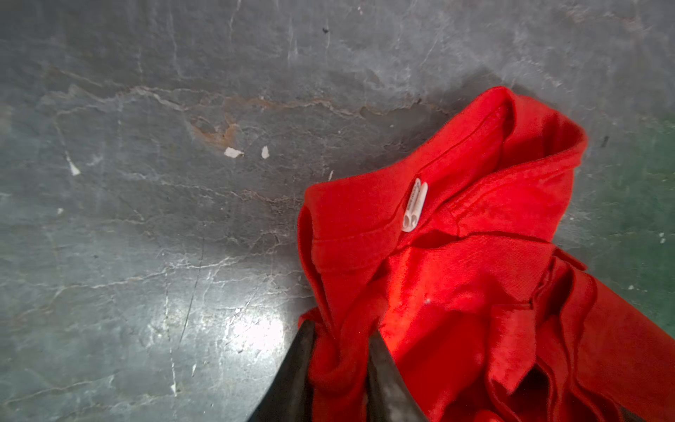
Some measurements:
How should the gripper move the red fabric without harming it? Grip firmly and lift slowly, without yanking.
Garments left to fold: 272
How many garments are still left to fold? There are 272 garments left to fold.
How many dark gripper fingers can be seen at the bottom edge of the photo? Two dark gripper fingers can be seen.
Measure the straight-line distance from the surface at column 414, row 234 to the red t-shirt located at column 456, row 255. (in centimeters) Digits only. 2.8
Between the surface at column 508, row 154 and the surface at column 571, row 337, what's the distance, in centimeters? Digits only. 10.2
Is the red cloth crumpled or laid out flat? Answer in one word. Crumpled
